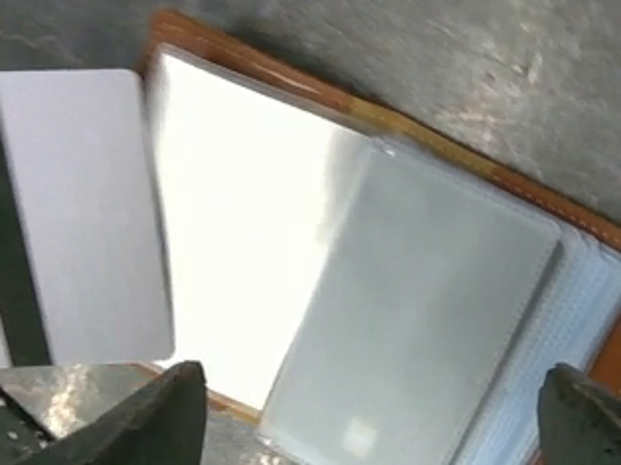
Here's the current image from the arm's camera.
Range to the spot at column 188, row 99? Use a full sentence.
Looking through the camera, the spot at column 188, row 99 is about 20.9 cm away.
Measure how far the spot at column 440, row 185 and the spot at column 190, row 299 are from each other. Use a full sentence.
The actual distance between the spot at column 440, row 185 and the spot at column 190, row 299 is close to 8.1 cm.
Give the depth of the spot at column 107, row 444 relative to the camera. Use a full sentence.
The camera is separated from the spot at column 107, row 444 by 10.3 cm.
If I'm looking through this camera, how far away is the spot at column 394, row 151? Use a full sentence.
The spot at column 394, row 151 appears at a camera distance of 19.9 cm.
How much distance separates the camera from the spot at column 440, row 185? Use a full sentence.
Seen from the camera, the spot at column 440, row 185 lies at a depth of 19.3 cm.
what depth is the spot at column 190, row 299 at
Use a full sentence.
The image puts the spot at column 190, row 299 at a depth of 22.7 cm.
Give me the direct distance from the spot at column 394, row 151 to the spot at column 188, row 99. Use a full sentence.
A straight line from the spot at column 394, row 151 to the spot at column 188, row 99 would be 5.6 cm long.
